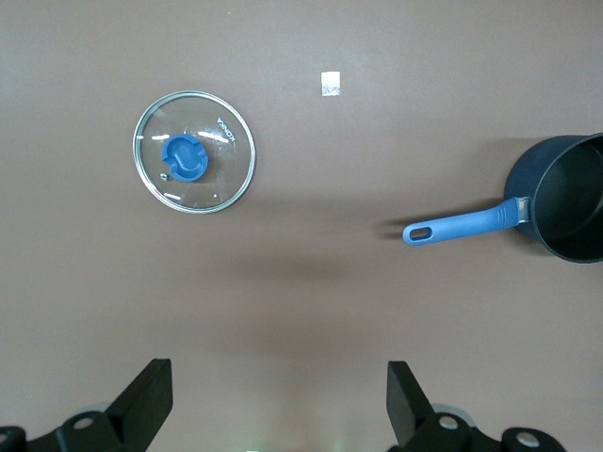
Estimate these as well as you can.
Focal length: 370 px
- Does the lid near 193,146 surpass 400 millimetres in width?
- No.
